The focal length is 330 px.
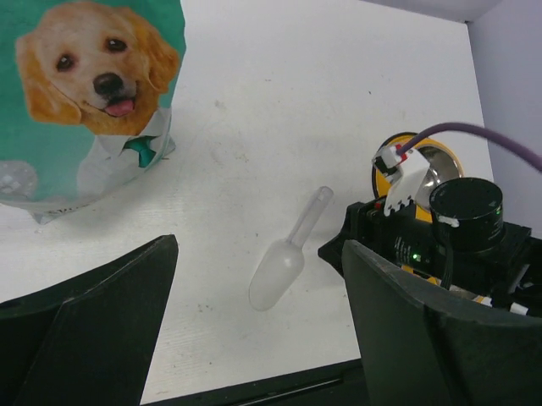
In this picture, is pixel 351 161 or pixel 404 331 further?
pixel 351 161

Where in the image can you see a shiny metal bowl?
[434,162]

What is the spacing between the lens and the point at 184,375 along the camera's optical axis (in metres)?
0.471

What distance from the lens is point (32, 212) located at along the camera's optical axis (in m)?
0.435

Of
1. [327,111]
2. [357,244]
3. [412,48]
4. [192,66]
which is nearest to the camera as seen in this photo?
[357,244]

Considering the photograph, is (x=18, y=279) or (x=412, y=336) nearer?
(x=412, y=336)

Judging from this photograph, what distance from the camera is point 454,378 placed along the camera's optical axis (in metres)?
0.060

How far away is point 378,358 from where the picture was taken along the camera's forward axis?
0.098 m

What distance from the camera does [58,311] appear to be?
2.71 inches

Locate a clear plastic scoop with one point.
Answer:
(277, 271)

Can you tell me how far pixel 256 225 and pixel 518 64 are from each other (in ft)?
2.252

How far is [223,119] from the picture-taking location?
548 mm

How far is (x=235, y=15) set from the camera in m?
0.584

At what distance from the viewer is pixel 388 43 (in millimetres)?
695

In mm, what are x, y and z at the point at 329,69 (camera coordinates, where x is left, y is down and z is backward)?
(-114, -262, -633)

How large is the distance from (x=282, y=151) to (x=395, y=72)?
1.063 ft

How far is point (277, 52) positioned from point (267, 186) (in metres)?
0.250

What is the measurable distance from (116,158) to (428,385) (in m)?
0.319

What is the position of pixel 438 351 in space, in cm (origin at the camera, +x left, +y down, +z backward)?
(-3.3, 2.8, -6.3)
